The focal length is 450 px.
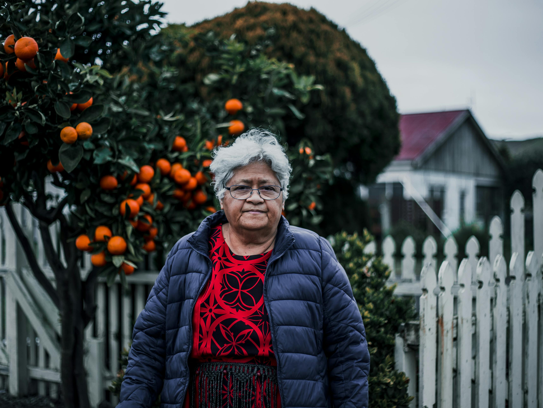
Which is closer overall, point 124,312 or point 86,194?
point 86,194

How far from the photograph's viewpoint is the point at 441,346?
2235 mm

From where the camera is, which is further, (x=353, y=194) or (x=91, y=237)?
(x=353, y=194)

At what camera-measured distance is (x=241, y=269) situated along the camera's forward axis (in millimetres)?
1780

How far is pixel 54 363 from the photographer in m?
3.51

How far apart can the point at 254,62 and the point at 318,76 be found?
4.90ft

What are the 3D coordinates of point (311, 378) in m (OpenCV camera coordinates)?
(0.15, 0.63, 1.64)

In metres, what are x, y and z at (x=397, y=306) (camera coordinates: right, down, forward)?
(0.71, 0.58, 2.57)

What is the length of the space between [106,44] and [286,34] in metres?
2.44

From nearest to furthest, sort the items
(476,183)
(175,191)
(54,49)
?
(54,49), (175,191), (476,183)

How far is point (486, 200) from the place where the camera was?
20.5 meters

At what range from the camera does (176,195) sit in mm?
2760

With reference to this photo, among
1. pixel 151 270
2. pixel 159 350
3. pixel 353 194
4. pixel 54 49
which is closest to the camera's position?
pixel 159 350

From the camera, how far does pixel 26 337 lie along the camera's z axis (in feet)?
12.0

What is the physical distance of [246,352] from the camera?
1.65 metres

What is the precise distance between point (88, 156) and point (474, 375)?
2.42 metres

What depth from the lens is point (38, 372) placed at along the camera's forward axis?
3.60 metres

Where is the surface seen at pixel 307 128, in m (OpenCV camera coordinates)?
(0.37, -0.78, 4.71)

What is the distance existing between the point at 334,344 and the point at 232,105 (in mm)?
2031

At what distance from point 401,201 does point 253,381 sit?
14.9 metres

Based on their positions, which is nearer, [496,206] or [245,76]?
[245,76]

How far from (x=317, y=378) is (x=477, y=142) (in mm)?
21096

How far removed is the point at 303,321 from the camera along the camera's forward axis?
1669mm
